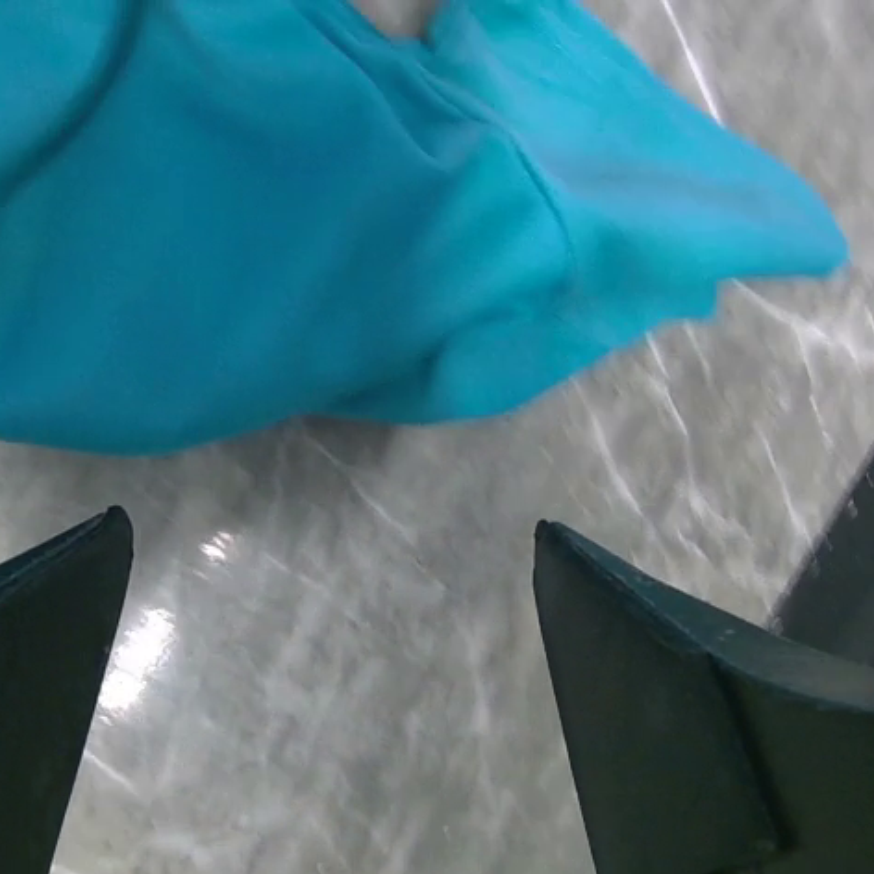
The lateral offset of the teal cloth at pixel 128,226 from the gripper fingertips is 4 centimetres to the left.
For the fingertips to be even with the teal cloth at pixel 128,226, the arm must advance 4 centimetres.
